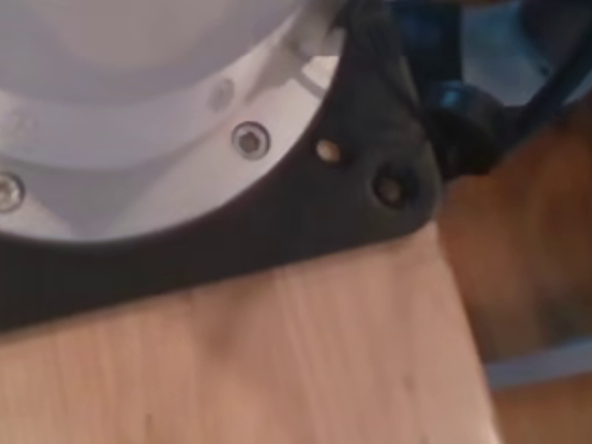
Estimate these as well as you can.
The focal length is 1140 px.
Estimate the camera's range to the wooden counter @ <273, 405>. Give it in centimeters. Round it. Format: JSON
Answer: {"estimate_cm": 26}
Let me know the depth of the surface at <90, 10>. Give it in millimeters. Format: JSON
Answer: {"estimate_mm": 136}
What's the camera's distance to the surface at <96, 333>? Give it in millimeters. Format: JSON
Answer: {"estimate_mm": 253}
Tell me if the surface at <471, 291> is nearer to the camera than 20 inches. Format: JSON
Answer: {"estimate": false}
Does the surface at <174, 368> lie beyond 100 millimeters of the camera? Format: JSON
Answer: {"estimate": true}
